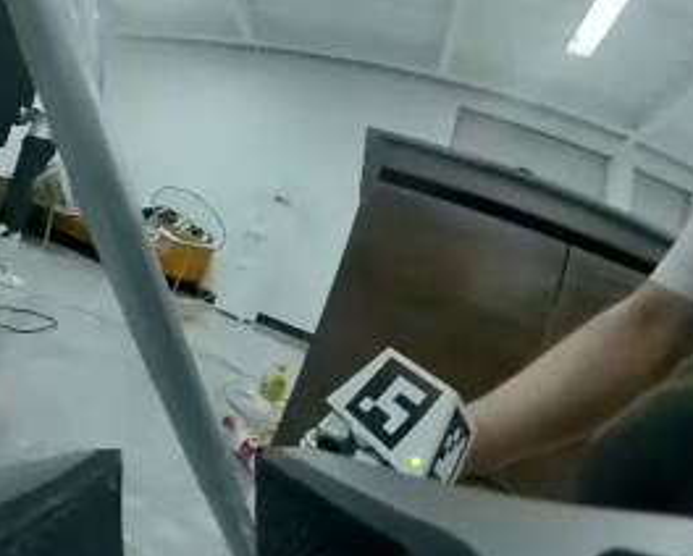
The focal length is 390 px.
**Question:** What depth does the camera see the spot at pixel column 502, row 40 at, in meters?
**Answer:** 3.188

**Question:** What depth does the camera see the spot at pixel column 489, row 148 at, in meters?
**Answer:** 3.818

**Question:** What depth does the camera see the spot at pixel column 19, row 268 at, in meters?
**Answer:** 1.606

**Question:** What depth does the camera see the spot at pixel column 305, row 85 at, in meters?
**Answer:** 3.815

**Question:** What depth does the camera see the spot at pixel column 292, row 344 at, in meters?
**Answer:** 3.225

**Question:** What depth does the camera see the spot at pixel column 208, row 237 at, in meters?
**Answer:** 3.642

